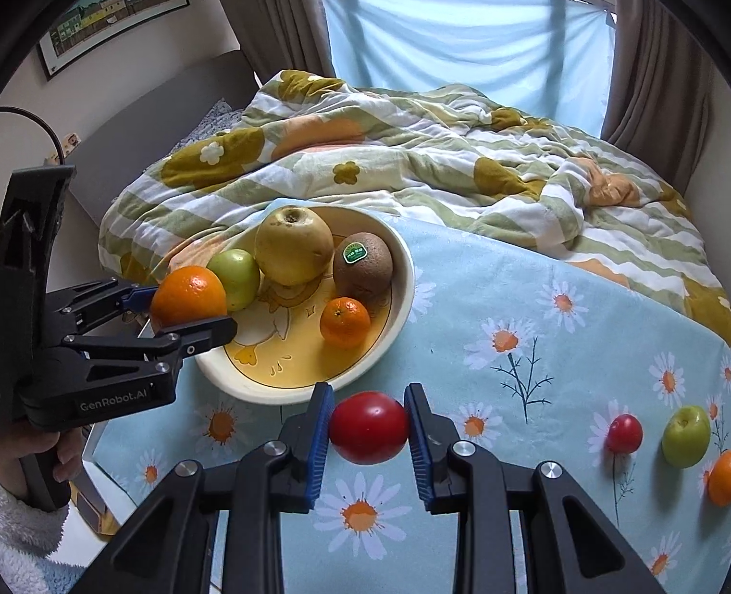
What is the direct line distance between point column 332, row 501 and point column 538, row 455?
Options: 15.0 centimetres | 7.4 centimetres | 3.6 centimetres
15.0 centimetres

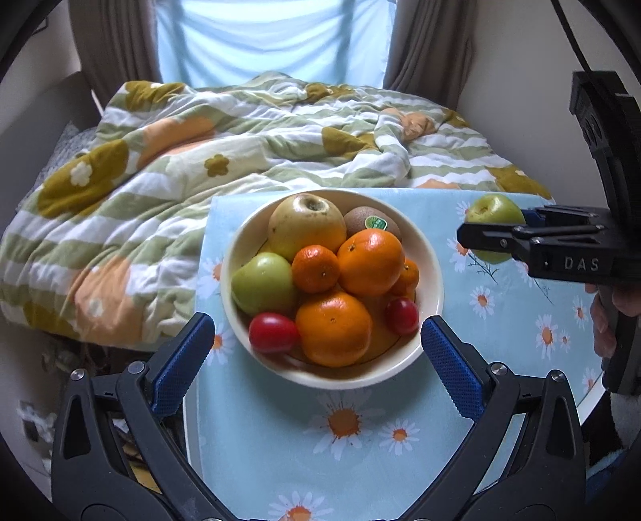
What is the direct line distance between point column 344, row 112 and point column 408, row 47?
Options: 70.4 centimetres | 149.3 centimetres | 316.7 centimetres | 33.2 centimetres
70.4 centimetres

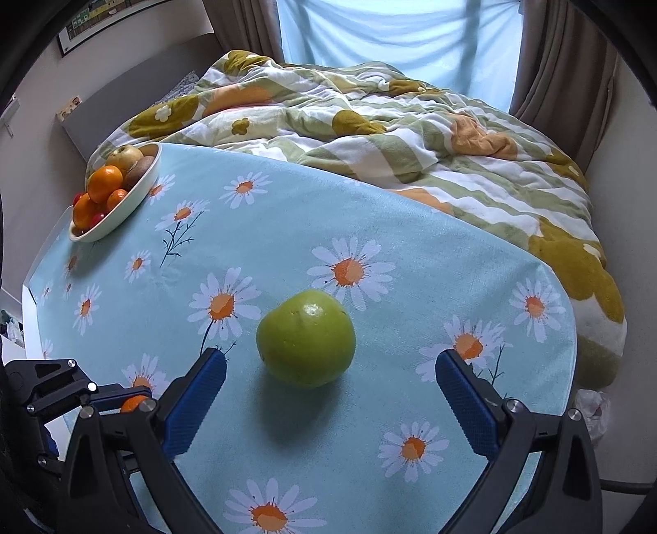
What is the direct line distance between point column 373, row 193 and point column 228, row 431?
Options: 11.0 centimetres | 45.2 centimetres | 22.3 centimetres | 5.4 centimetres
22.3 centimetres

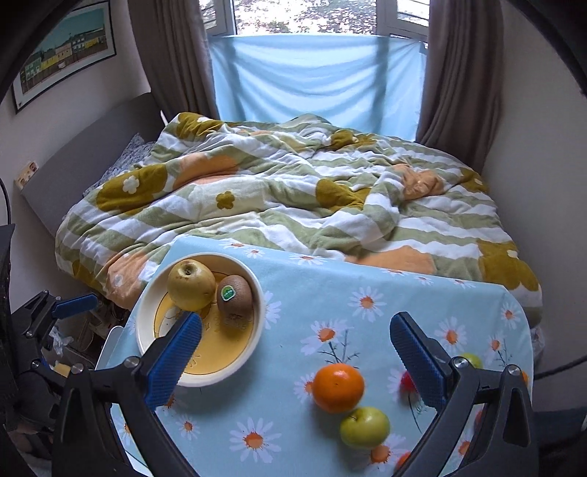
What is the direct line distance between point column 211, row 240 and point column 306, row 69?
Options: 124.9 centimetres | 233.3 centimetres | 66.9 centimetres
124.9 centimetres

